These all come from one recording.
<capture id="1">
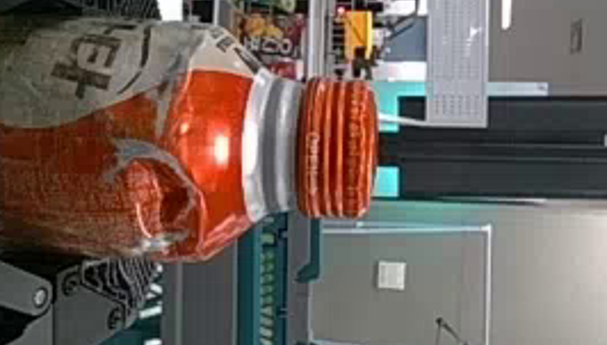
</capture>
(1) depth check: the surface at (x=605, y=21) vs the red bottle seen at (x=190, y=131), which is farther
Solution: The surface at (x=605, y=21) is farther.
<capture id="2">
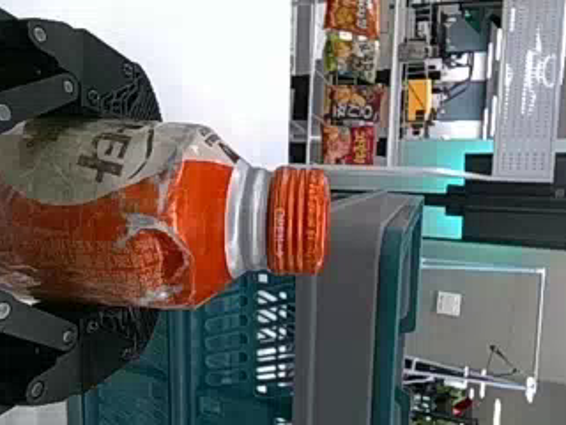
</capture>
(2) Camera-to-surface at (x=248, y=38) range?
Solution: Maybe 0.56 metres.
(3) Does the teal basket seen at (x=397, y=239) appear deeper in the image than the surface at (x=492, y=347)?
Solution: No.
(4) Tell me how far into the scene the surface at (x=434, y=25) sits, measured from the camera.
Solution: The surface at (x=434, y=25) sits about 7.46 metres away.
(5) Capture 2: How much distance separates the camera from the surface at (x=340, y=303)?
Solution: Depth: 0.21 metres.
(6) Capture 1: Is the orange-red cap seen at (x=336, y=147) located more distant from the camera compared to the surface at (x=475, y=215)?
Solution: No.
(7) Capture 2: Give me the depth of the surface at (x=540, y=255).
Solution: Somewhere near 1.91 metres.
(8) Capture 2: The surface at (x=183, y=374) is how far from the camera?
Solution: I'd say 0.26 metres.
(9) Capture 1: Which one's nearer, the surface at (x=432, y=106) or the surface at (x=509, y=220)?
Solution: The surface at (x=432, y=106), I think.
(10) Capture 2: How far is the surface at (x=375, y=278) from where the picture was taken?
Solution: Approximately 0.20 metres.
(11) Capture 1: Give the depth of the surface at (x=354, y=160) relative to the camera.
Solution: I'd say 0.13 metres.
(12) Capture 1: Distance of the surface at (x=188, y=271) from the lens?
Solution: About 0.31 metres from the camera.
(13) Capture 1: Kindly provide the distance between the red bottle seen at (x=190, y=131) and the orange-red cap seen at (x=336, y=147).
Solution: roughly 0.04 metres
